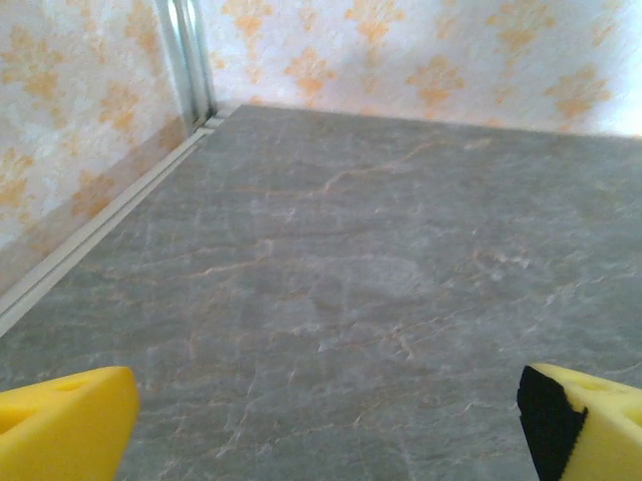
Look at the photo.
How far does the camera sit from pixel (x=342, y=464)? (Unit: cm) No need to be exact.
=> About 17 cm.
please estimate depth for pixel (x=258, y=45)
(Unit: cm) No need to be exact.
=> About 46 cm.
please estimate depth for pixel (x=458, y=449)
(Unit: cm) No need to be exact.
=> About 17 cm.
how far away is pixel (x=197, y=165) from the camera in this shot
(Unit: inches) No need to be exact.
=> About 15 in.
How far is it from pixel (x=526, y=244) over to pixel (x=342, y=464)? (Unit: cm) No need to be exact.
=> About 20 cm.
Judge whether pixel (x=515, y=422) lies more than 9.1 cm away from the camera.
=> Yes.
